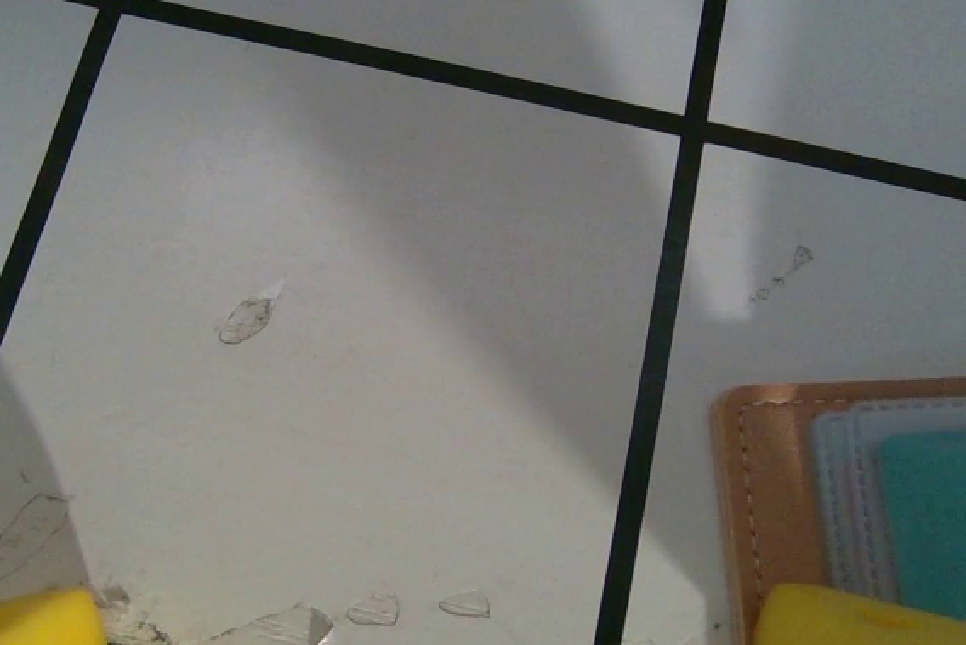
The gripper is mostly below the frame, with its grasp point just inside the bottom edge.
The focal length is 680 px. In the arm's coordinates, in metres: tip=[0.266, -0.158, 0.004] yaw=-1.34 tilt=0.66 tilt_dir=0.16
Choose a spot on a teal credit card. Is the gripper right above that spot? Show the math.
Teal credit card: pixel (922, 467)
Where the gripper would land: (427, 616)
Offset right in the image ~ 0.073 m
Offset up in the image ~ 0.021 m
Image right, in the arm's axes = (cos(yaw), sin(yaw)) = (cos(-1.34), sin(-1.34)) = (0.229, -0.973)
Image up, in the arm's axes = (-sin(yaw), cos(yaw)) = (0.973, 0.229)
Move = offset right * image right + offset up * image up = 0.073 * (0.229, -0.973) + 0.021 * (0.973, 0.229) = (0.037, -0.066) m
Target = tip + move = (0.266, -0.158) + (0.037, -0.066) = (0.303, -0.224) m
Length of the move = sqrt(0.037**2 + (-0.066)**2) = 0.076 m
Lined up (within 0.02 m)? 0.076 >= 0.02, so no
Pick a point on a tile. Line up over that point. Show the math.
Tile: pixel (609, 28)
Where the gripper would land: (427, 616)
Offset right in the image ~ 0.031 m
Offset up in the image ~ 0.096 m
Image right, in the arm's axes = (cos(yaw), sin(yaw)) = (cos(-1.34), sin(-1.34)) = (0.229, -0.973)
Image up, in the arm's axes = (-sin(yaw), cos(yaw)) = (0.973, 0.229)
Move = offset right * image right + offset up * image up = 0.031 * (0.229, -0.973) + 0.096 * (0.973, 0.229) = (0.101, -0.008) m
Target = tip + move = (0.266, -0.158) + (0.101, -0.008) = (0.367, -0.166) m
Length of the move = sqrt(0.101**2 + (-0.008)**2) = 0.101 m
Already lined up (within 0.02 m)? 0.101 >= 0.02, so no
